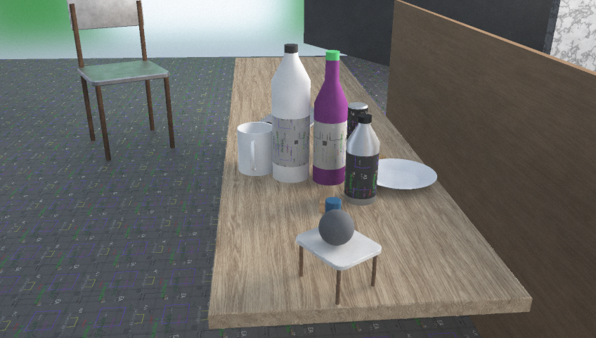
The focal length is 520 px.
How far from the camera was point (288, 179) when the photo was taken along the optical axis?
1.22 metres

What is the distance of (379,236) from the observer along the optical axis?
1.00 metres

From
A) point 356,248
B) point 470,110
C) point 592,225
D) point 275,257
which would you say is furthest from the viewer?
point 470,110

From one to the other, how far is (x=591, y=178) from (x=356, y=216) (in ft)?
1.64

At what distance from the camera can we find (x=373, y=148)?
1071 mm

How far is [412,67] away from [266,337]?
1303 mm

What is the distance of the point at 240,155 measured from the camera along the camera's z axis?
1255mm

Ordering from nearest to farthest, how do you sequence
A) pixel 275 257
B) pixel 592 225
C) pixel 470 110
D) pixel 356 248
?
pixel 356 248, pixel 275 257, pixel 592 225, pixel 470 110

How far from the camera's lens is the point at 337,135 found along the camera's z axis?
1.16m

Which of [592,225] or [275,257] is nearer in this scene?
[275,257]

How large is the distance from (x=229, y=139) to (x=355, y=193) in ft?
1.70

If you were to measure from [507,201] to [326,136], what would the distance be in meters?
0.62

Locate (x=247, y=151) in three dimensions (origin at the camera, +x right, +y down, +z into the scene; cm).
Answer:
(-12.1, -4.2, 123.5)

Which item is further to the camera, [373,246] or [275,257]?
[275,257]

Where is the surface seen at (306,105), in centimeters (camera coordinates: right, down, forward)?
(1.8, -14.2, 116.4)

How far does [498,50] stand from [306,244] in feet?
3.19

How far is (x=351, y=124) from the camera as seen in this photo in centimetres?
134.5

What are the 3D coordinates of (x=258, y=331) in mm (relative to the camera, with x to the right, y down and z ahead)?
(-127, 518, 1669)

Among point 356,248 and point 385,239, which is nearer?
point 356,248

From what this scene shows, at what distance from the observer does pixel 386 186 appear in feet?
3.80

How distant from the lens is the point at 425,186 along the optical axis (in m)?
1.16

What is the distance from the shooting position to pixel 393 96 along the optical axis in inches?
101.97

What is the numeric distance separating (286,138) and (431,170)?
359mm
